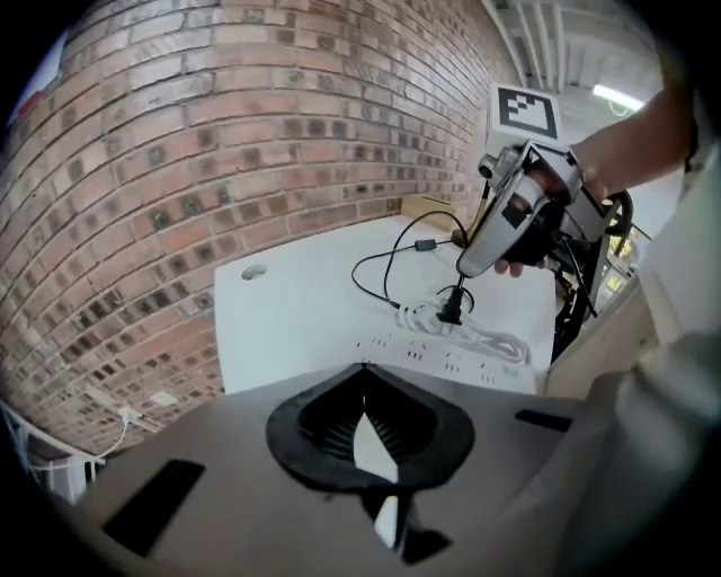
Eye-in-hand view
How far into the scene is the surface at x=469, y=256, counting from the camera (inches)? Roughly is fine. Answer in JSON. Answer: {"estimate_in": 5}
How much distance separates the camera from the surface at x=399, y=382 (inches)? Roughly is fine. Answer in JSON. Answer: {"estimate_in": 3}
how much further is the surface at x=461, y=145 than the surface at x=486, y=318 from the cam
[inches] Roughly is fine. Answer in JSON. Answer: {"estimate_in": 17}
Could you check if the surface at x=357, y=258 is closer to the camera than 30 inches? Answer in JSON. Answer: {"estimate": true}
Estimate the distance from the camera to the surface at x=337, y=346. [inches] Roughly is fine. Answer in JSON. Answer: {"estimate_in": 8}
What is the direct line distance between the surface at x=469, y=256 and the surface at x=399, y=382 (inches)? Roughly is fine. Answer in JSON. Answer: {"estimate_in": 5}
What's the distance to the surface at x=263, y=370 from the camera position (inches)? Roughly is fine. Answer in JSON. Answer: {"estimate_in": 7}
